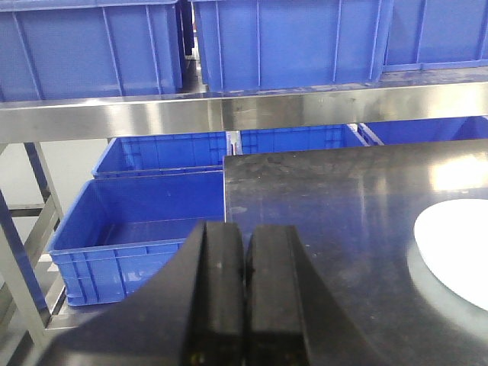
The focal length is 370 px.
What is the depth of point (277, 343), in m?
0.072
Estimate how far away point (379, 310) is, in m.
0.344
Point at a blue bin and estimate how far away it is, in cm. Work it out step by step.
Position in the image: (256, 43)
Edges: (199, 45), (385, 45)
Size in pixels = 385 - 199 = 186 px
True size ≈ 31.5 cm
Depth = focal length * true size / size in pixels = 370 * 31.5 / 186 = 62.7 cm
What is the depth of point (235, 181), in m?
0.565
